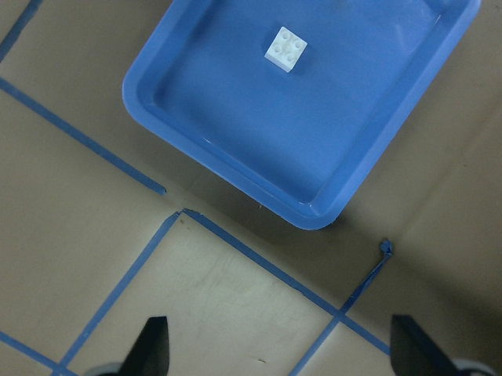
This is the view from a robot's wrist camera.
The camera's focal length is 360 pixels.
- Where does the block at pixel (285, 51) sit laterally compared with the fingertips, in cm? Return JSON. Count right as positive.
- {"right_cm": 1.9}
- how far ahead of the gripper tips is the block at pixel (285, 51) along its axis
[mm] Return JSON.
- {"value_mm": 243}
